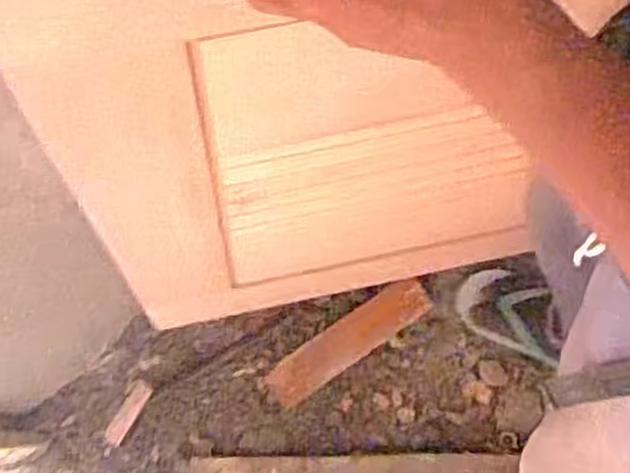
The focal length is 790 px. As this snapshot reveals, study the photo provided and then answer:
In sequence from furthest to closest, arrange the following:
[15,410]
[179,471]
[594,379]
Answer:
[179,471], [15,410], [594,379]

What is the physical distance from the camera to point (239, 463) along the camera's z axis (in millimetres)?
1143

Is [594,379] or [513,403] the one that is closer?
[594,379]

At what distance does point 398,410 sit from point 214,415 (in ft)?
0.898

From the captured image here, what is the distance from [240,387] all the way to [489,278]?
416mm

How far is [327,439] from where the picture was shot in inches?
45.62

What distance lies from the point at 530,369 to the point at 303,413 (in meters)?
0.345

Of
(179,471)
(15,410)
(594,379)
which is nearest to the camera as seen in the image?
(594,379)

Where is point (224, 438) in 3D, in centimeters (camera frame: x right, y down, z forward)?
(-13.3, 29.8, 115.6)

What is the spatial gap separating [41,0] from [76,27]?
0.034m

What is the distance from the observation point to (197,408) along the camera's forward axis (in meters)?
1.169

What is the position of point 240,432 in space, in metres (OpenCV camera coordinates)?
(-0.109, 0.289, 1.155)

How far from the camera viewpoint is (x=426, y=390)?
119.0cm

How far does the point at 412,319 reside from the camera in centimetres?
121.3

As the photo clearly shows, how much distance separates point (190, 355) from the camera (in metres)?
1.194

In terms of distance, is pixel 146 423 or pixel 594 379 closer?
pixel 594 379

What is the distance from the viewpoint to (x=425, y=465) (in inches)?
45.73

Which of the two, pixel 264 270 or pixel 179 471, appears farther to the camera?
pixel 179 471

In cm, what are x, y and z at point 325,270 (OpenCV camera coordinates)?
(1.3, 4.5, 104.5)

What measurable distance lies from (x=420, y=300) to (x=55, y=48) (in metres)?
0.853

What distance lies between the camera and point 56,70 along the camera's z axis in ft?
1.578

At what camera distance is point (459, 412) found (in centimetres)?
118.1

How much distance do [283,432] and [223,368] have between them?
5.23 inches
